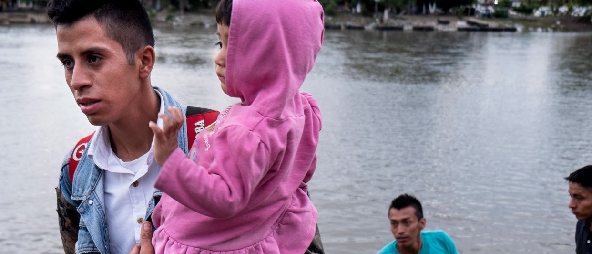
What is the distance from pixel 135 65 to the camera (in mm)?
1898

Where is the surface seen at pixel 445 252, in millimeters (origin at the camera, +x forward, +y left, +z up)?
(4023, -887, -748)

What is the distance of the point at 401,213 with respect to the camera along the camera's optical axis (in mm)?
3881

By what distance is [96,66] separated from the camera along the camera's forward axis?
1787 millimetres

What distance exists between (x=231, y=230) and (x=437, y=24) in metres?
69.0

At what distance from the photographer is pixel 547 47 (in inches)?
1646

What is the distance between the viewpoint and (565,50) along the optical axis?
3907cm

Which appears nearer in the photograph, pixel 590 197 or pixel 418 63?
pixel 590 197

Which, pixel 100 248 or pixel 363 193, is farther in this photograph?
pixel 363 193

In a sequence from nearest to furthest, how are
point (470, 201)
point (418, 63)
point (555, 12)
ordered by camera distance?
point (470, 201) → point (418, 63) → point (555, 12)

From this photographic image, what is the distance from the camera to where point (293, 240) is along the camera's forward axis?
5.45 feet

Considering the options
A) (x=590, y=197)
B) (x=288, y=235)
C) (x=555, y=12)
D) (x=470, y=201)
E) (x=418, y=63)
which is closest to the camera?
(x=288, y=235)

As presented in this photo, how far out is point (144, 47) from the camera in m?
1.93

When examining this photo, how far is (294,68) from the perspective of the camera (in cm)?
159

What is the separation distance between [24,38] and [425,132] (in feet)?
135

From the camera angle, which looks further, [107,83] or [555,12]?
[555,12]

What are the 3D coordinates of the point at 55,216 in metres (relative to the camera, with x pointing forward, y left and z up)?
(8.24, 3.11, -1.16)

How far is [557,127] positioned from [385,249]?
12235mm

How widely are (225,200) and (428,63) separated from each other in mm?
29820

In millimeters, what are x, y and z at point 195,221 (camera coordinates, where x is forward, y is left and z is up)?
(1542, 239, -225)

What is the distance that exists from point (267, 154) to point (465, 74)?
84.3ft

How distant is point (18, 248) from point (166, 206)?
6429 millimetres

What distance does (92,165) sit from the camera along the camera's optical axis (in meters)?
1.92
